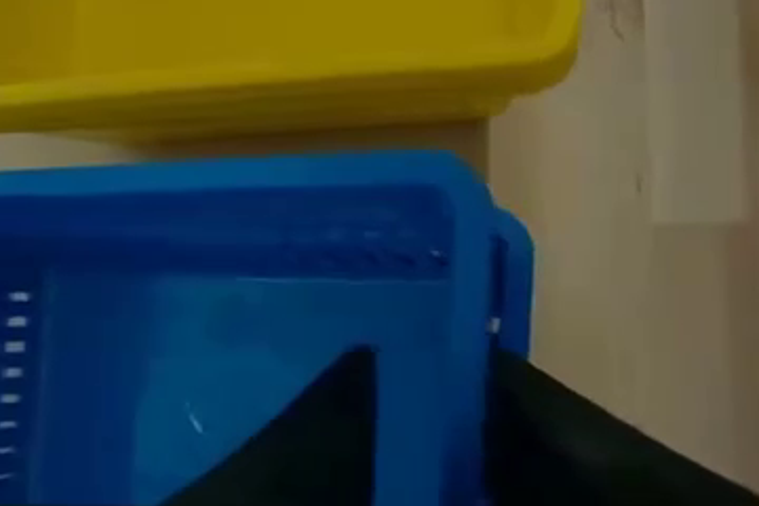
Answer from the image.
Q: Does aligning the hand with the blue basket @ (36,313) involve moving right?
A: No
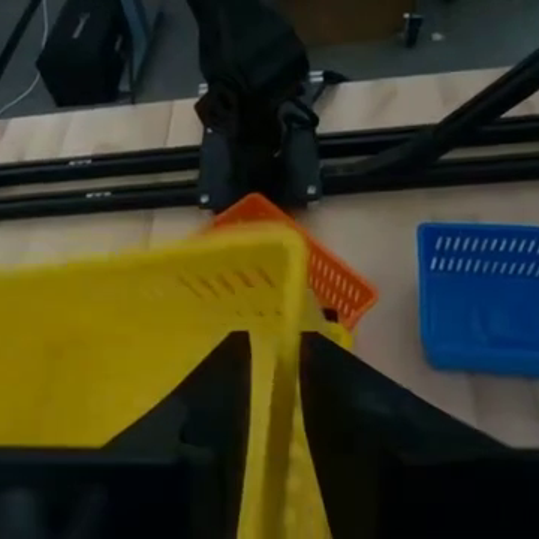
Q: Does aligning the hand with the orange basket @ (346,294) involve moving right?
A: Yes
